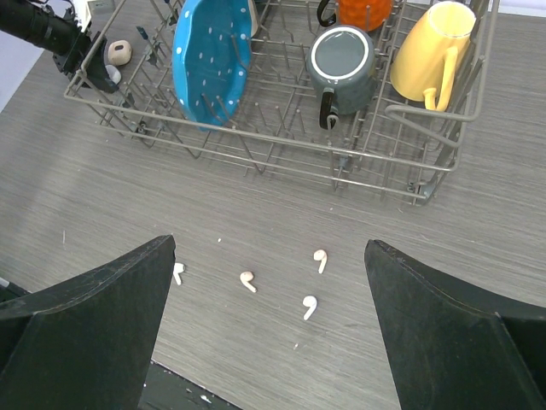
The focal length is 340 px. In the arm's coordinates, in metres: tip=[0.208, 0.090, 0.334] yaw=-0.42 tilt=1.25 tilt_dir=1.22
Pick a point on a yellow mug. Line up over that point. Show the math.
Yellow mug: at (431, 53)
Going straight down, the gripper lands at: (320, 304)
Gap right in the picture ≈ 0.153 m
Gap up in the picture ≈ 0.274 m
Picture right, in the arm's axes = (cos(yaw), sin(yaw)) = (cos(-0.42), sin(-0.42)) = (0.913, -0.408)
Picture up, in the arm's axes = (-sin(yaw), cos(yaw)) = (0.408, 0.913)
Move = gap right × picture right + gap up × picture up = 0.153 × (0.913, -0.408) + 0.274 × (0.408, 0.913) = (0.251, 0.188) m
Goal = tip + move = (0.208, 0.090) + (0.251, 0.188) = (0.459, 0.278) m
Distance to move = √(0.251² + 0.188²) = 0.314 m
Lined up already (within 0.02 m)? 0.314 ≥ 0.02, so no
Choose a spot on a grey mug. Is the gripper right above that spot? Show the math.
Grey mug: at (342, 53)
Going straight down, the gripper lands at: (320, 304)
Gap right in the picture ≈ 0.051 m
Gap up in the picture ≈ 0.289 m
Picture right, in the arm's axes = (cos(yaw), sin(yaw)) = (cos(-0.42), sin(-0.42)) = (0.913, -0.408)
Picture up, in the arm's axes = (-sin(yaw), cos(yaw)) = (0.408, 0.913)
Move = gap right × picture right + gap up × picture up = 0.051 × (0.913, -0.408) + 0.289 × (0.408, 0.913) = (0.164, 0.243) m
Goal = tip + move = (0.208, 0.090) + (0.164, 0.243) = (0.372, 0.333) m
Distance to move = √(0.164² + 0.243²) = 0.293 m
Lined up (within 0.02 m)? 0.293 ≥ 0.02, so no
